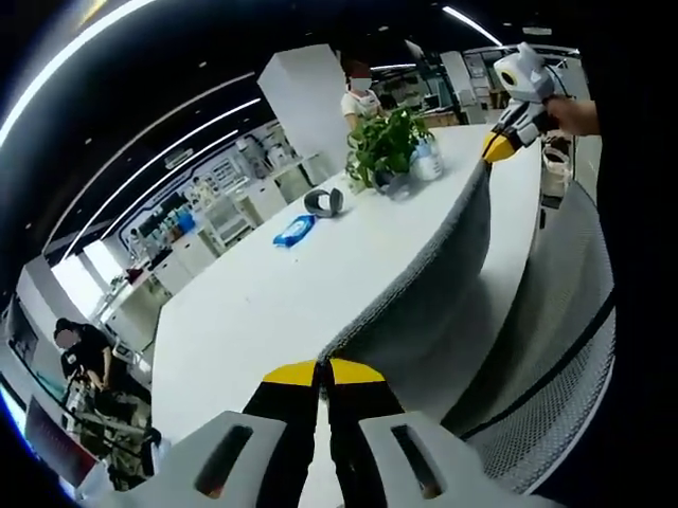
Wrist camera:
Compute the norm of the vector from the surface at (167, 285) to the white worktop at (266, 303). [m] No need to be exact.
Around 2.53 m
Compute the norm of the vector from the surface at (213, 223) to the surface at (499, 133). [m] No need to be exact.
Around 2.92 m
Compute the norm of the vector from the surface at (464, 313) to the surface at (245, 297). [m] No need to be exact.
Around 0.61 m
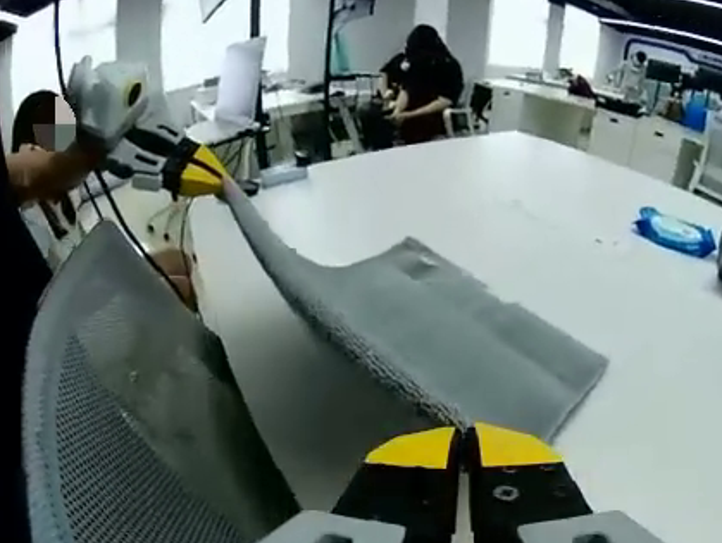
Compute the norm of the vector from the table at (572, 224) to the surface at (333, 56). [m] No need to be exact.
Around 1.82 m
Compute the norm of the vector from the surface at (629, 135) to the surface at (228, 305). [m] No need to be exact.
Around 2.88 m
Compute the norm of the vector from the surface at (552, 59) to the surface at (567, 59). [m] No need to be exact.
Around 0.38 m
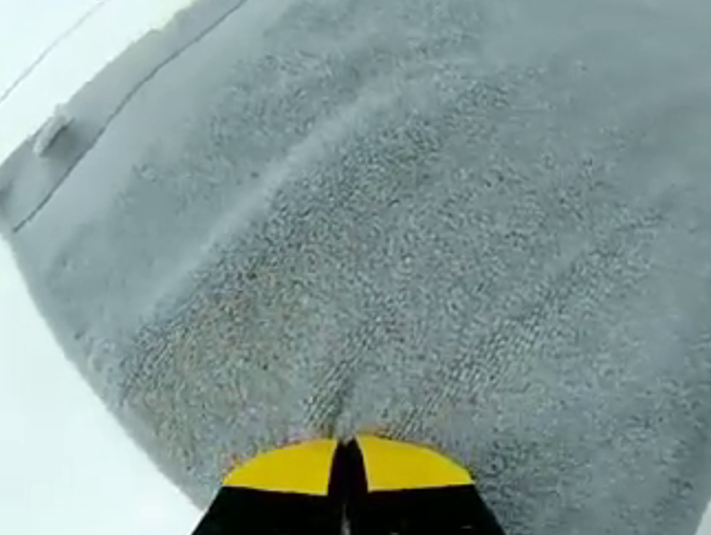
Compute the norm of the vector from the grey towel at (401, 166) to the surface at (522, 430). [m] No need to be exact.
Around 0.10 m
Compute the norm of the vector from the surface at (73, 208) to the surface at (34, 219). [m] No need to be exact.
Around 0.03 m
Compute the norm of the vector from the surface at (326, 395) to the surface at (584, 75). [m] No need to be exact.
Around 0.16 m
